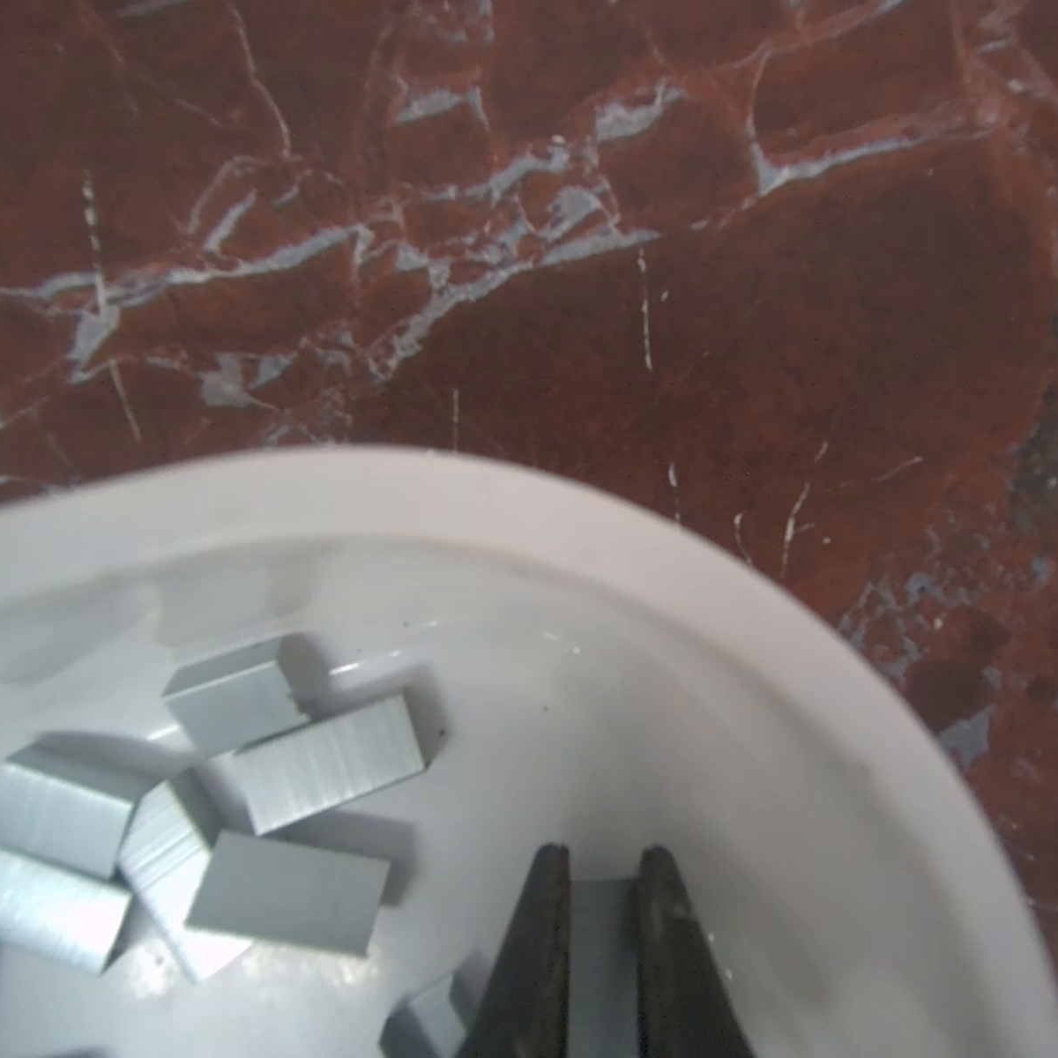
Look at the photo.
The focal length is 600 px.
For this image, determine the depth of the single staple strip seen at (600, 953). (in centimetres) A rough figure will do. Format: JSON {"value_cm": 9}
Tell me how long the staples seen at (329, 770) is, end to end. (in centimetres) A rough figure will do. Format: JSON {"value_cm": 3}
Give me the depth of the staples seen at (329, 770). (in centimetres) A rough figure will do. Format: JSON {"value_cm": 9}
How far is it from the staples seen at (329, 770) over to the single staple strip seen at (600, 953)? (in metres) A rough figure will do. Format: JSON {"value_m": 0.05}
